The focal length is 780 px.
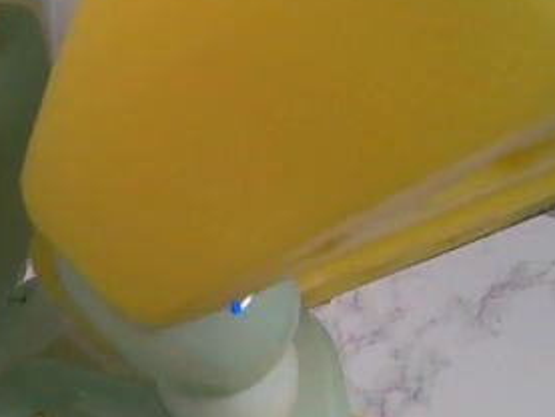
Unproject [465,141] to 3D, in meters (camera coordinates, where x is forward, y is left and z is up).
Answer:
(0.043, -0.010, 0.003)

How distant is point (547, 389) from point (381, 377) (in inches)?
3.92

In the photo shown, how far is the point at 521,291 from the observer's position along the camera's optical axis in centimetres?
58.7

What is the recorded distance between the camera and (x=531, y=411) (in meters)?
0.49

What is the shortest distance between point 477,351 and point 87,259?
0.50 m

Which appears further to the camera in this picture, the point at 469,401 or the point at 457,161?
the point at 469,401

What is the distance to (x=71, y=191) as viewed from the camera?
5.3 centimetres

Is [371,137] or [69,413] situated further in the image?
[69,413]

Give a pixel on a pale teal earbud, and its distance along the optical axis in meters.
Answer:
(199, 359), 0.058 meters

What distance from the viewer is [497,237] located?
0.64 meters

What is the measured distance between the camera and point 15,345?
78 millimetres

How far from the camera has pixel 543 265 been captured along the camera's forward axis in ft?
2.02

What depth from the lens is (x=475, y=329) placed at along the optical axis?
54.6cm

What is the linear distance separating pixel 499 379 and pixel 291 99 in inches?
19.58

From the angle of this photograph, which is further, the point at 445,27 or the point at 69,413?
the point at 69,413

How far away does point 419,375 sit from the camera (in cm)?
50.5

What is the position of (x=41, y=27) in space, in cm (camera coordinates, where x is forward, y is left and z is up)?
(8.8, 2.7, 2.1)

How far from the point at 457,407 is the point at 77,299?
45.7 cm
